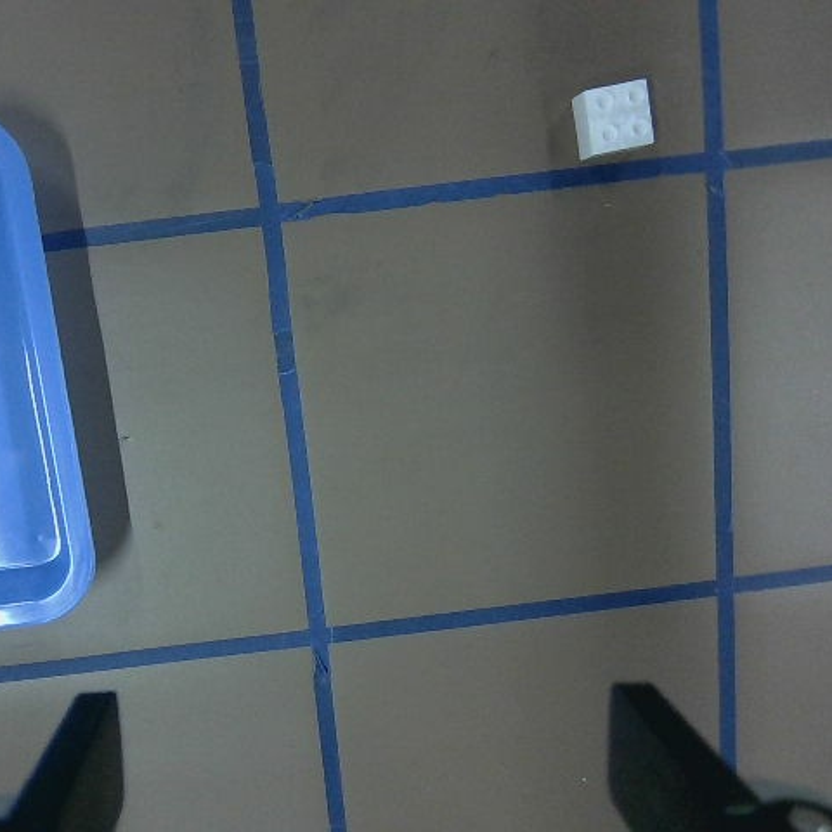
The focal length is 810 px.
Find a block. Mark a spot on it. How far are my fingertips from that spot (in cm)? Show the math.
Where the fingertips would meet: pixel (359, 706), depth: about 16.0 cm
Block: pixel (614, 122), depth: about 40.4 cm
Forward = object depth - fingertip depth = 40.4 - 16.0 = 24.4 cm
Right of the fingertips: about 14.6 cm
Down from the fingertips: about -20.5 cm
Total distance = sqrt(forward^2 + right^2 + down^2) = sqrt(24.4^2 + 14.6^2 + (-20.5)^2) = 35.1 cm
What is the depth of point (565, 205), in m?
0.43
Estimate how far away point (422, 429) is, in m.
0.45
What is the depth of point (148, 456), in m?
0.45
